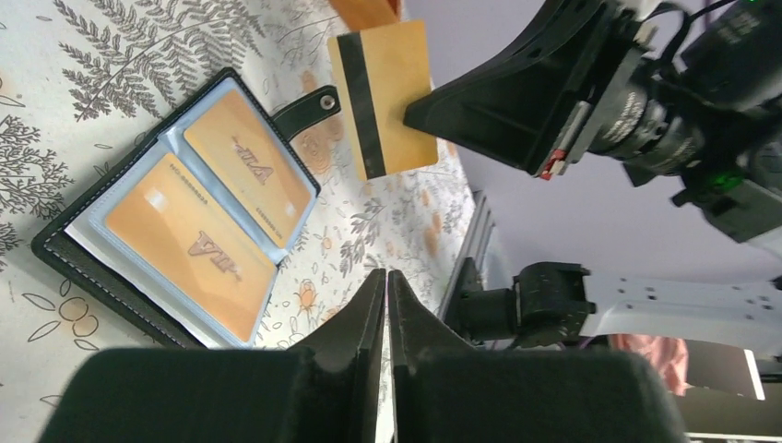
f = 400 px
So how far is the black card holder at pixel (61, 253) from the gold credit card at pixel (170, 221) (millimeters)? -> 42 millimeters.
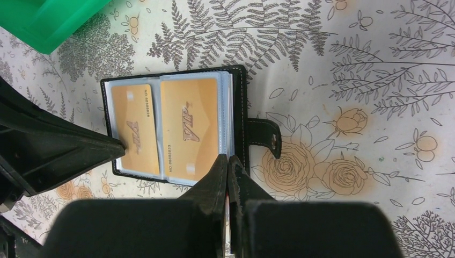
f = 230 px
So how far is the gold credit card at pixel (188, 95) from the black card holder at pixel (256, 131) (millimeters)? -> 63 millimeters.
